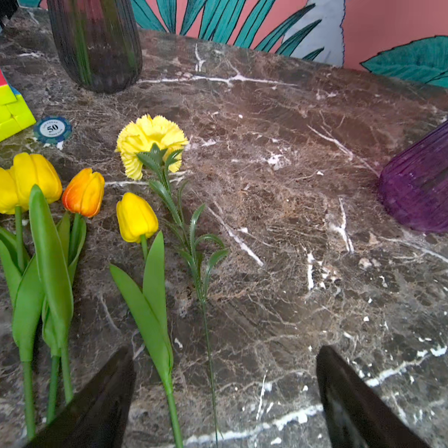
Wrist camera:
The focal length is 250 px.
Query: In the picture, is moving to the yellow carnation from the centre a move towards or away from the left edge?
Result: Towards.
Query: To get the yellow carnation farther from the gripper, should someone slide it left or right in the camera image?
Result: Left.
